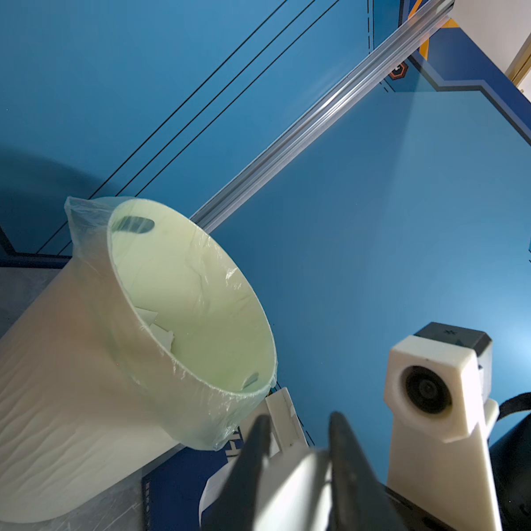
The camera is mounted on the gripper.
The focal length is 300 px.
Am I to the right of the cream waste bin at (x=132, y=366), meaning I should slide left? Return JSON.
=> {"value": true}
